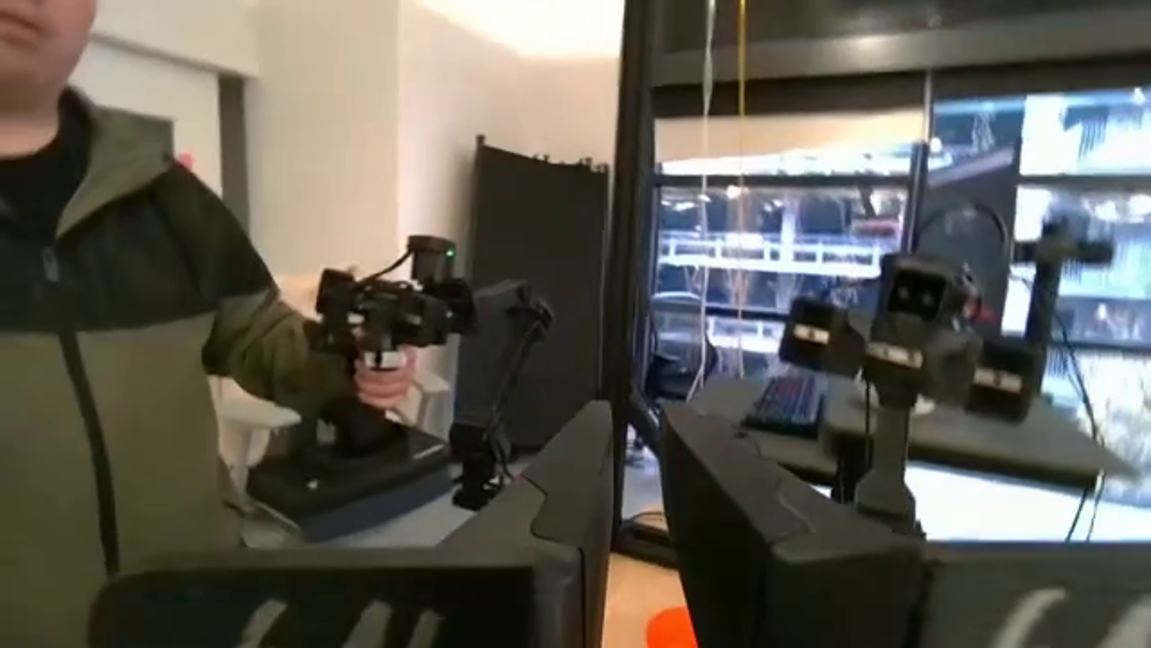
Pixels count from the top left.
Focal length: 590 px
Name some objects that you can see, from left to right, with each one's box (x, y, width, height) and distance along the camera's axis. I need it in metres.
1. black folding panel: [457, 144, 151, 304], 3.515 m
2. black keyboard: [743, 371, 82, 68], 1.372 m

